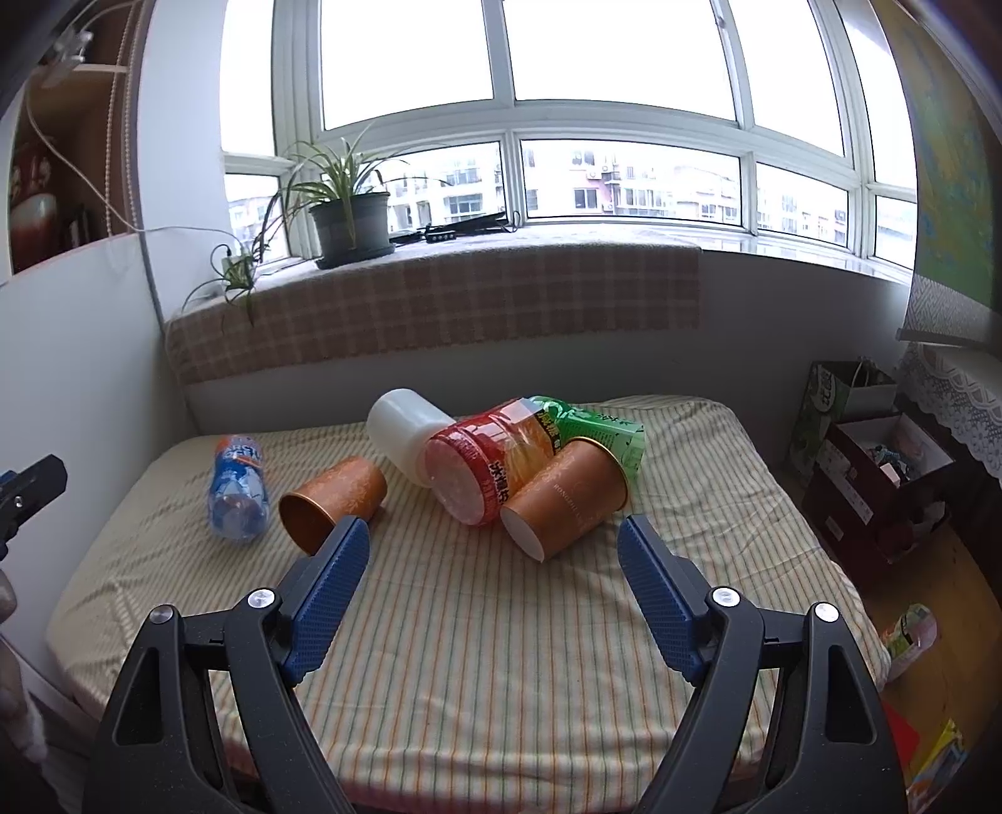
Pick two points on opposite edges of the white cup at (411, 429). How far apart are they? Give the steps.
Actual span ≈ 6.6 cm
Endpoints: (391, 460), (430, 403)
Span in pixels = √((430 - 391)² + (460 - 403)²) = 69 px
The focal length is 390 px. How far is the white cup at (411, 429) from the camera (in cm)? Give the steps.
Depth = focal length × actual span / span in pixels = 390 × 6.6 / 69 = 37.3 cm
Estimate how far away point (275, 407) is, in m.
0.59
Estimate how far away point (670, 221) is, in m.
1.10
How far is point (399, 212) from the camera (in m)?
1.15
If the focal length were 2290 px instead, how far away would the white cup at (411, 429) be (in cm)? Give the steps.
Depth = focal length × actual span / span in pixels = 2290 × 6.6 / 69 = 219.0 cm
